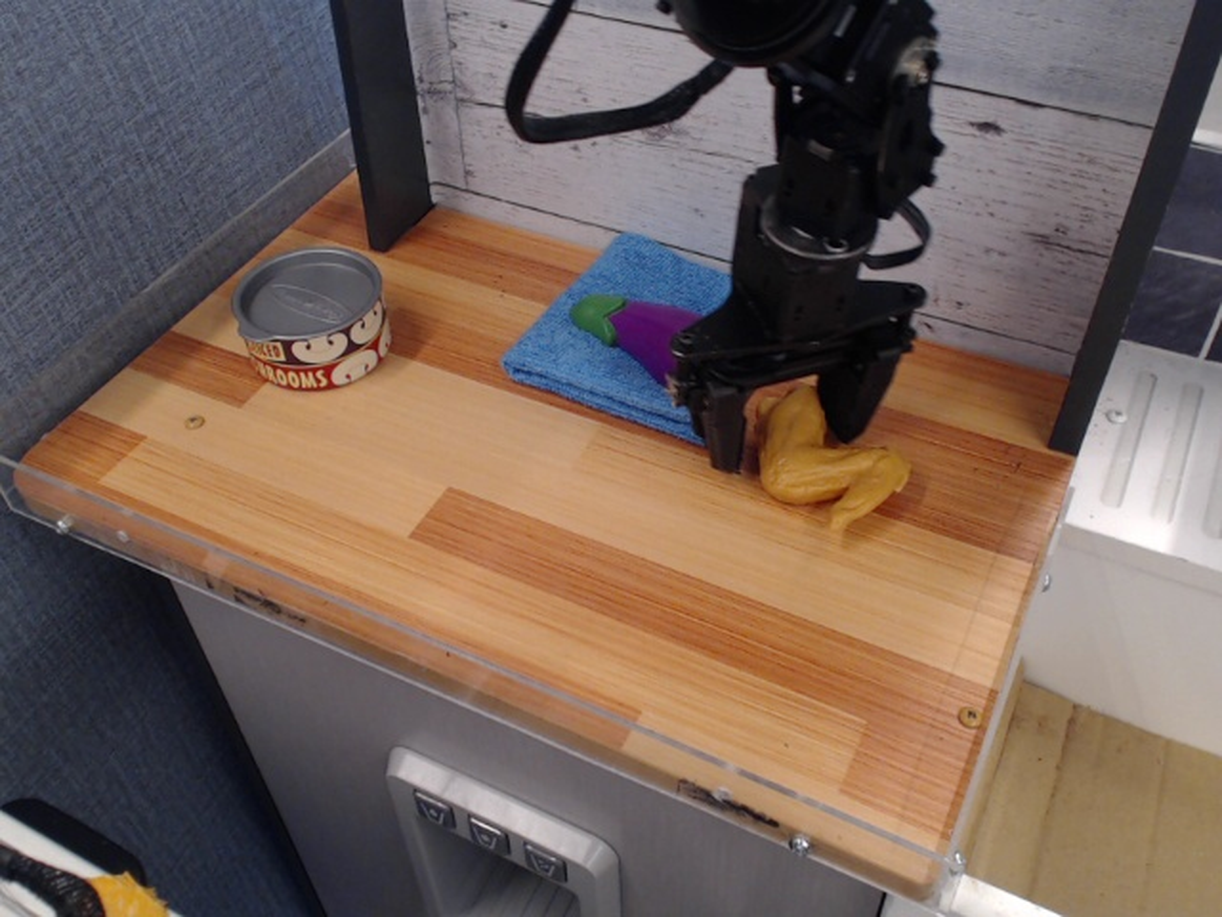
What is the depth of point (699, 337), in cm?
42.3
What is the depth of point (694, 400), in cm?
43.9
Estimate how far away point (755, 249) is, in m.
0.424
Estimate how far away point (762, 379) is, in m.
0.444
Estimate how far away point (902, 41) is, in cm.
32.9
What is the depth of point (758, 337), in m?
0.424
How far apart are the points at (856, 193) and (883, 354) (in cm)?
8.7
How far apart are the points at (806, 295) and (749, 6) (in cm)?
15.8
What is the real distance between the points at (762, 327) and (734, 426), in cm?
4.1
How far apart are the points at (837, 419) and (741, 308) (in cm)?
7.9
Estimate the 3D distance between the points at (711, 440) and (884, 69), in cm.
16.1
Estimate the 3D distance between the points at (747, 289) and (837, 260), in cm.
5.6
